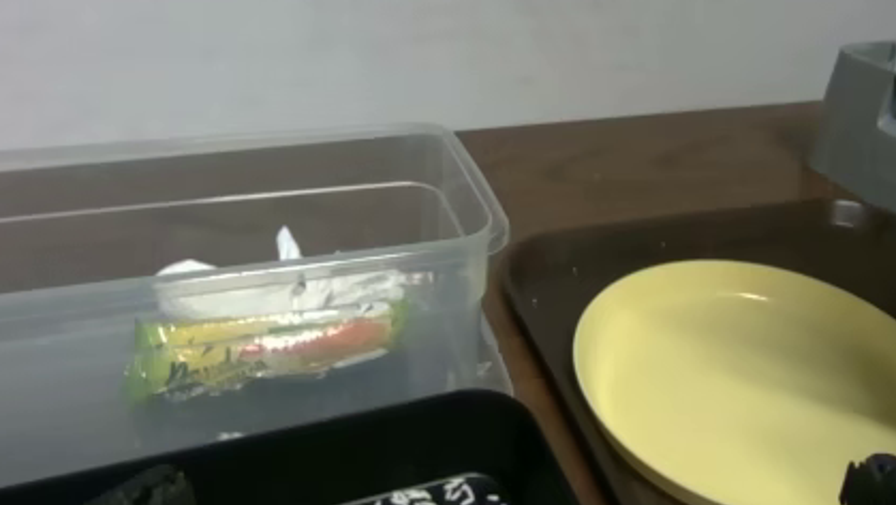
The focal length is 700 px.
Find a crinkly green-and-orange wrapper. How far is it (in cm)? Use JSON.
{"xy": [199, 358], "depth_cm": 25.8}
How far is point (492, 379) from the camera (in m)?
0.35
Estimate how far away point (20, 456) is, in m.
0.26
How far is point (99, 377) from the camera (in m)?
0.25
